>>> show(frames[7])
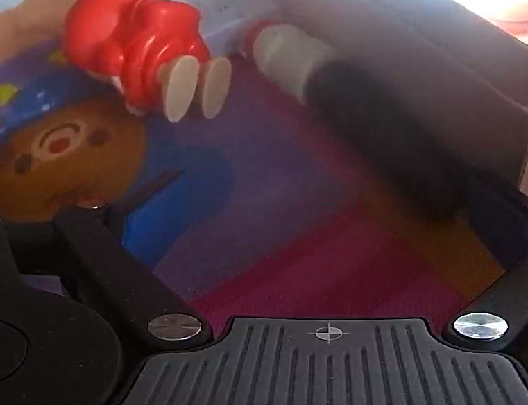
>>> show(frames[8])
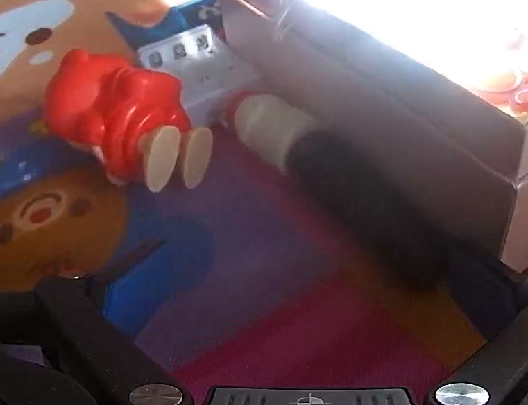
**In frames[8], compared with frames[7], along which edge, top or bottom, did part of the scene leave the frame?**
Bottom

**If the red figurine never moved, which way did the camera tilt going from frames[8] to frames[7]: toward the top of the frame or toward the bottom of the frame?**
Toward the bottom of the frame

